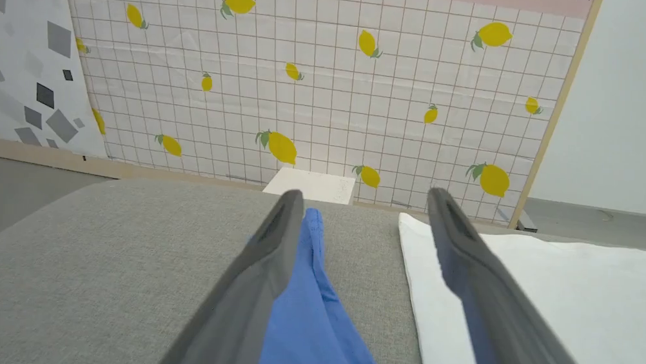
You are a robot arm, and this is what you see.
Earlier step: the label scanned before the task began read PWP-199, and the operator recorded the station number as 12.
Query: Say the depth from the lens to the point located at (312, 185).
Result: Roughly 34.1 inches
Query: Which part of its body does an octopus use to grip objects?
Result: An octopus grips objects with the suckers on its arms.
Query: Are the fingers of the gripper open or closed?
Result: The fingers of the gripper are open.
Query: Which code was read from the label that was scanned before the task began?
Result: The code read from the label was PWP-199.
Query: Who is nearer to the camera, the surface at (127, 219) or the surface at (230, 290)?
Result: The surface at (230, 290)
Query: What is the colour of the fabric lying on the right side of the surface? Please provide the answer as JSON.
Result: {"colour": "white"}
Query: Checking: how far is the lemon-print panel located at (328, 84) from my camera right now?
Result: Roughly 31.7 inches
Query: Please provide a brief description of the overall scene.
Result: Two gripper fingers extend over a grey surface on which a piece of blue fabric and a piece of white fabric are lying. Behind the surface stands a white panel with a grid pattern and printed lemons. A flat white item rests near the base of the panel.
